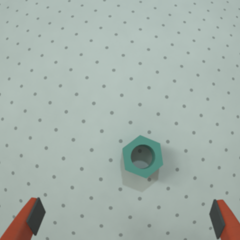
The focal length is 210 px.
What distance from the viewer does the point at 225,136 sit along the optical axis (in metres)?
0.193

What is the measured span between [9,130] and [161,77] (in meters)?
0.163

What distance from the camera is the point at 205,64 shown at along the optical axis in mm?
210

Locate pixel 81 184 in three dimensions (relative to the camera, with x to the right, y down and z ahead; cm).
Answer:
(-3.6, 5.8, 18.3)

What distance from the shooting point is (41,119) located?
0.195 meters

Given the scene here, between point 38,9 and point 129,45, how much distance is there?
12.8cm

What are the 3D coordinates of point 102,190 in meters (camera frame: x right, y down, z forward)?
(-0.017, 0.064, 0.182)

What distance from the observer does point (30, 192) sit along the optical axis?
18.0cm

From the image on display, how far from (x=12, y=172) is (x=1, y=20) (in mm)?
189

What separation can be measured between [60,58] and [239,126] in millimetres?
203

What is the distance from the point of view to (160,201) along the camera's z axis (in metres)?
0.180

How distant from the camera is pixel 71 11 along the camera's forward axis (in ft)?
0.731

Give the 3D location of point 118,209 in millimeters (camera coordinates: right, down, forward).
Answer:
(-2, 81, 178)

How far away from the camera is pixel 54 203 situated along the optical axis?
0.586ft

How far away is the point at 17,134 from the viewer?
0.629 feet

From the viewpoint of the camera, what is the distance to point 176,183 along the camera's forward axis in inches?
7.21
